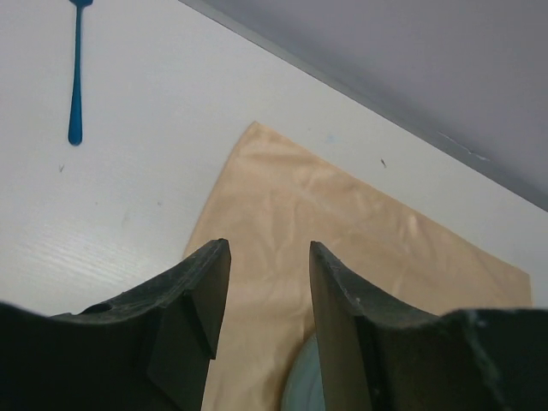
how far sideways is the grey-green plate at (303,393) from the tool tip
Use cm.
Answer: Maybe 3.0 cm right.
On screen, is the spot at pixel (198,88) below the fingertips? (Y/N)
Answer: N.
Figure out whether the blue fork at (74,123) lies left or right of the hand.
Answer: I'd say left.
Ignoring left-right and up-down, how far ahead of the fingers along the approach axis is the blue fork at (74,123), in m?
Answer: 0.177 m.
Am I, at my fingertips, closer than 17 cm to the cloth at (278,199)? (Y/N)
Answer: N
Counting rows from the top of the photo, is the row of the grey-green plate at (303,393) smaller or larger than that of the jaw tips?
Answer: The row number is larger for the grey-green plate at (303,393).
